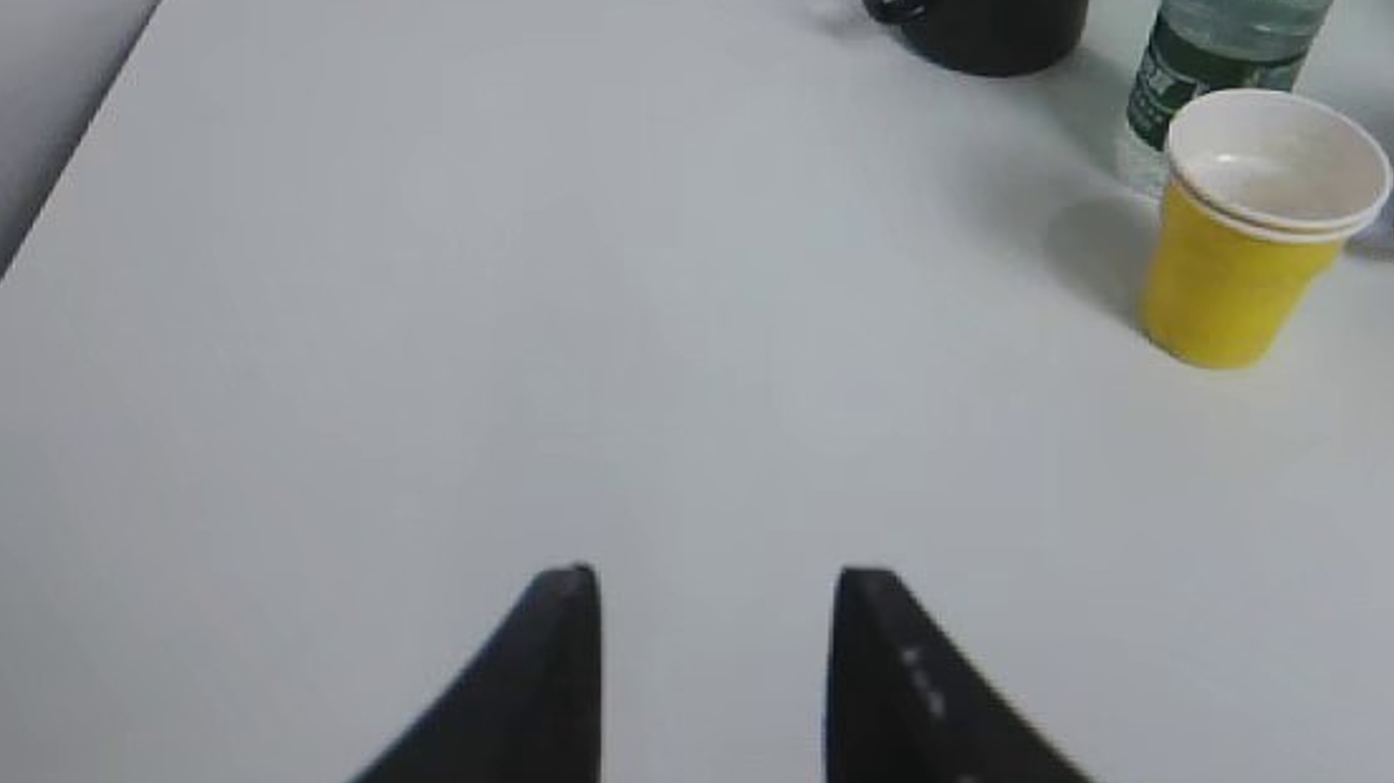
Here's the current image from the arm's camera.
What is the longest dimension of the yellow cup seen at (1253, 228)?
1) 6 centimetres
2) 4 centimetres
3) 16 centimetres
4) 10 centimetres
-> 4
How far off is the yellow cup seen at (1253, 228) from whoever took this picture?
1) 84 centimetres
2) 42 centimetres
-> 2
